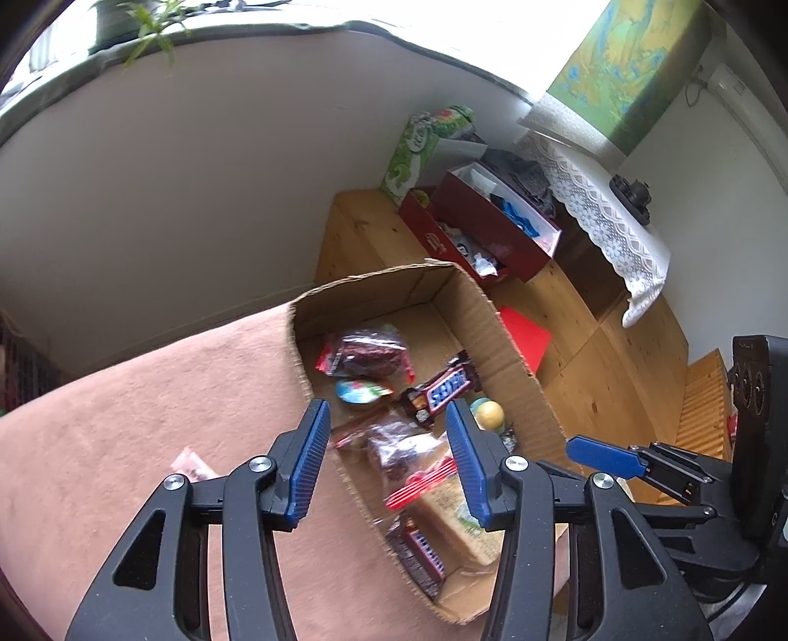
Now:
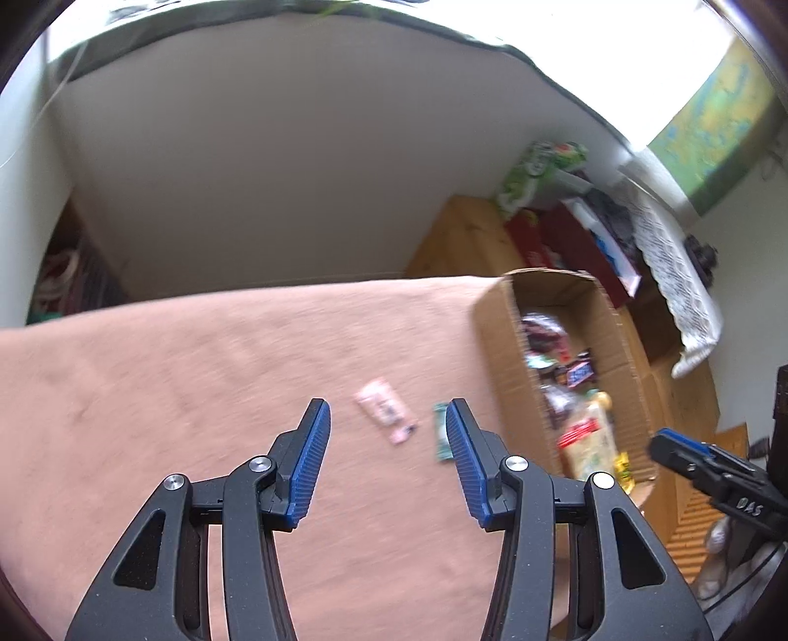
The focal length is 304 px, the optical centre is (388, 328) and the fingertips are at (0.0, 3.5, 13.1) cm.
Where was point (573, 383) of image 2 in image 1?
[438, 404]
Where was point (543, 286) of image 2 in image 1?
[374, 292]
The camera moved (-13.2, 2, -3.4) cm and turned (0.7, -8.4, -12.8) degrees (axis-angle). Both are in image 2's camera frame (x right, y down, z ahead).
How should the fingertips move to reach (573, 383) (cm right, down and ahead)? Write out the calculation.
Match in image 1: (438, 404)
Lens distortion: too large to triangulate
Estimated depth ≈ 26.8 cm
Right of the camera ≈ 19.0 cm
Down from the camera ≈ 5.7 cm
From the fingertips = (right, down, depth) - fingertips = (19.0, 5.7, 26.8) - (0.0, 3.5, 13.1) = (19.0, 2.2, 13.7) cm
Between the fingers? no
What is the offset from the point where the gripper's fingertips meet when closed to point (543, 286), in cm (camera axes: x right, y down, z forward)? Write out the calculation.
Match in image 1: (374, 292)
Lens distortion: too large to triangulate
Estimated depth ≈ 28.5 cm
Right of the camera ≈ 16.1 cm
Down from the camera ≈ -4.4 cm
From the fingertips = (right, down, depth) - fingertips = (16.1, -4.4, 28.5) - (0.0, 3.5, 13.1) = (16.1, -7.9, 15.4) cm
Between the fingers? no
